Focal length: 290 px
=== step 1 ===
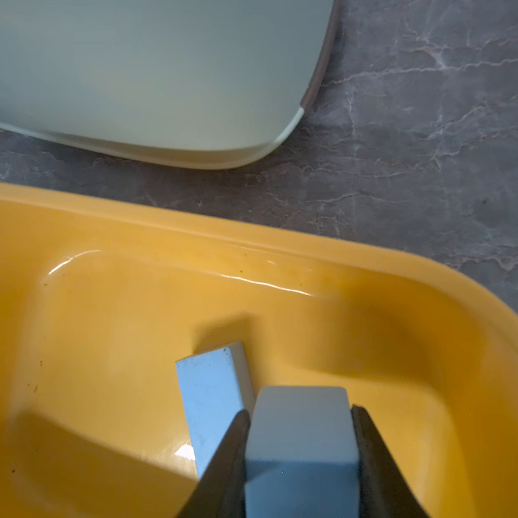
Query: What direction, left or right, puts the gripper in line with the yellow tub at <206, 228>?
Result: left
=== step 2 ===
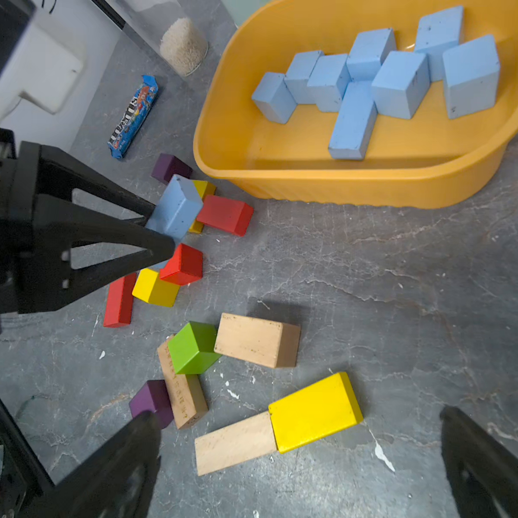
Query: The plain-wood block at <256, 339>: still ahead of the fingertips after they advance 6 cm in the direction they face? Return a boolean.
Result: true
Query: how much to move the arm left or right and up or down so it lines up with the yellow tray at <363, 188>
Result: right 3.8 cm; up 4.3 cm
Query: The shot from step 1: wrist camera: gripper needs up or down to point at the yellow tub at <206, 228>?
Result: up
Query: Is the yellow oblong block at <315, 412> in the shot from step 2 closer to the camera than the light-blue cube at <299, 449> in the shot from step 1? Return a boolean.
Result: false
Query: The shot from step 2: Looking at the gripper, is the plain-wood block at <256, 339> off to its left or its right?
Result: left
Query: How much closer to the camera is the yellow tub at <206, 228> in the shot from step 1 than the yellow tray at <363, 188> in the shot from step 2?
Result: 9.7 cm
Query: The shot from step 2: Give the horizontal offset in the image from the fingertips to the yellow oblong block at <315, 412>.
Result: right 1.0 cm
